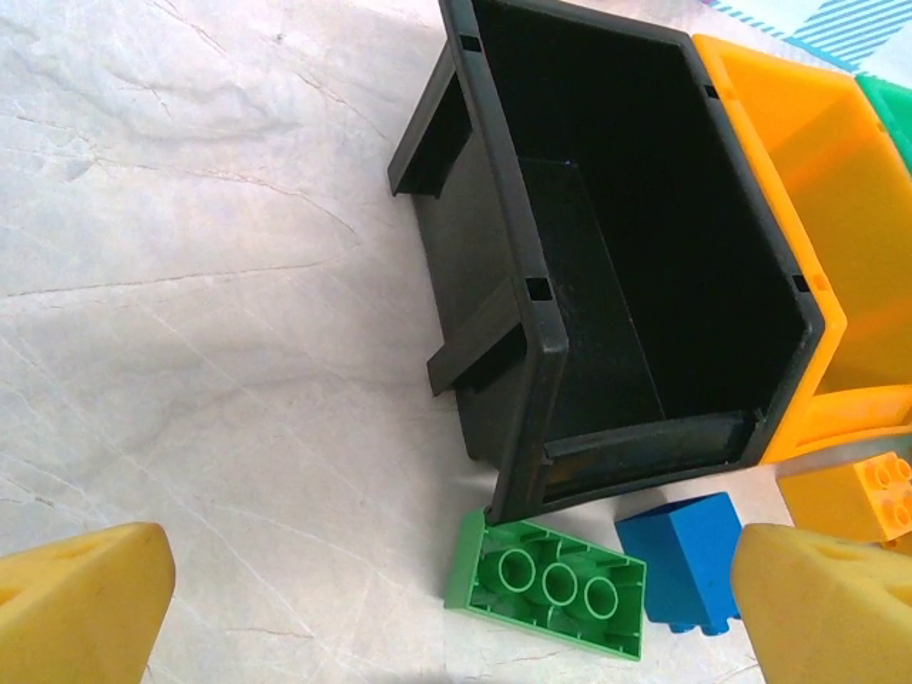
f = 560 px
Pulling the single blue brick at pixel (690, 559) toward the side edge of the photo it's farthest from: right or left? Left.
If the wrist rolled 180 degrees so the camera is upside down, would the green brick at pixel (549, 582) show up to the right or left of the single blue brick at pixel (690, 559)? Right.
